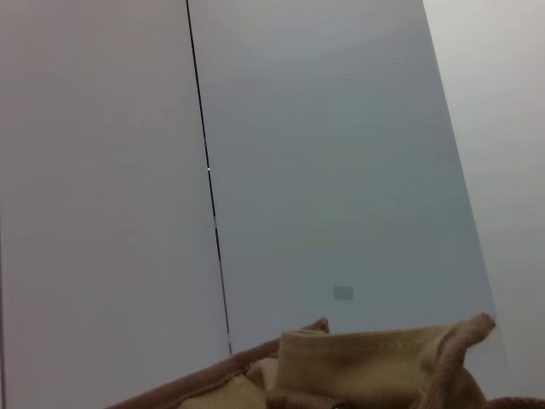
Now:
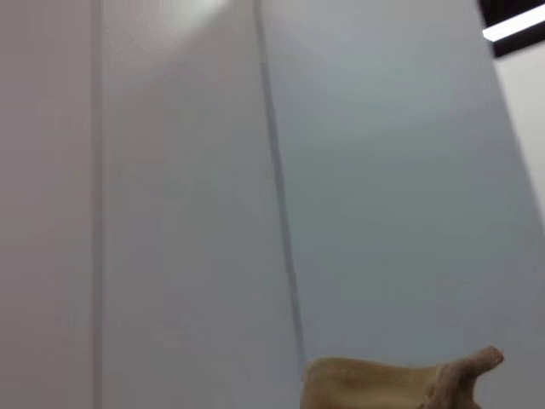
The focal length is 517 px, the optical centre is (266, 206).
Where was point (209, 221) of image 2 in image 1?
[136, 155]
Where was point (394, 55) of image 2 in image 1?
out of view
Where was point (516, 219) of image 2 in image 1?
[440, 144]
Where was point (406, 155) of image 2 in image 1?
[336, 83]
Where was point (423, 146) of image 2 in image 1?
[353, 73]
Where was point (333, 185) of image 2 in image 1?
[264, 116]
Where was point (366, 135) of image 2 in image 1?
[296, 63]
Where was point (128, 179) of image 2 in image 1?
[41, 108]
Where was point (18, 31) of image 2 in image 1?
out of view
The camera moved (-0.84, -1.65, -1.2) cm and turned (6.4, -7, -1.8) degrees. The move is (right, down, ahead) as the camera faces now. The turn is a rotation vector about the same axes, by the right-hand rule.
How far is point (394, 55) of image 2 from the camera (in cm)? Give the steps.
Same point in image 1: out of view, so can't triangulate
Depth ≈ 87.8 cm
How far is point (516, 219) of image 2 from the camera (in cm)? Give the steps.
Same point in image 1: (440, 144)
Lens distortion: small
Without the rotation = (440, 144) rotated by (-6.4, 7, 1.8) degrees = (513, 207)
Shift in y = 207 - 219 = -12 px
Pixels from centre = 207 - 206 = 1 px
Depth = (focal length * move down - pixels from centre * move ahead) / shift = (517 * (-1.65) - 1 * (-1.2)) / (-12) = (-853.05 - (-1.2)) / (-12) = -851.85 / (-12) = 71.0 cm
